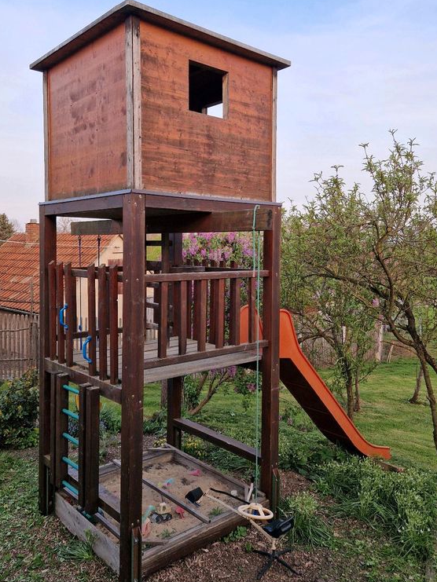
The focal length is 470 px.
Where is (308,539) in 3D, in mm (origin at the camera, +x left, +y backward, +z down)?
(-891, -4692, 2457)

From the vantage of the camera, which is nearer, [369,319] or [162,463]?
[162,463]

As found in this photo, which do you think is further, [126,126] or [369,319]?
[369,319]

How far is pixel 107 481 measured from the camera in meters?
5.60

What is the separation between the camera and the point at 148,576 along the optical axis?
4.08 m

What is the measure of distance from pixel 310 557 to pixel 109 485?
2393 mm

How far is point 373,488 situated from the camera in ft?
17.5

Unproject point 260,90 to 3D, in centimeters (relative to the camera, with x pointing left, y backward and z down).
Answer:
(-44, -480, -209)

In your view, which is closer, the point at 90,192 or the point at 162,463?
the point at 90,192

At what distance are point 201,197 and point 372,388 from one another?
9772 millimetres

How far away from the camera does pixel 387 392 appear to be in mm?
12091

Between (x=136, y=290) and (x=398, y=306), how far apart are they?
12.8ft

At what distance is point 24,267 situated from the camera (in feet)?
51.6

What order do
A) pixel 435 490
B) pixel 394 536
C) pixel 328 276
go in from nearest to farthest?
pixel 394 536 < pixel 435 490 < pixel 328 276

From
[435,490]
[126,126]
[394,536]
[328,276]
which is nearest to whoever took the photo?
[126,126]

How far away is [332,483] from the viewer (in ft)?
18.8

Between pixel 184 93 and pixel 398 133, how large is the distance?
9.96 feet

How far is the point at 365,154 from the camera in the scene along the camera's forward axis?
5838 millimetres

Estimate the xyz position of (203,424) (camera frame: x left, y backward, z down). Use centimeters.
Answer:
(25, -815, 231)

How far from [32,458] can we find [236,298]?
4166 mm

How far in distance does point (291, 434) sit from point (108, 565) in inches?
159

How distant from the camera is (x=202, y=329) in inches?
176

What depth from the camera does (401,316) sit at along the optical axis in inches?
281
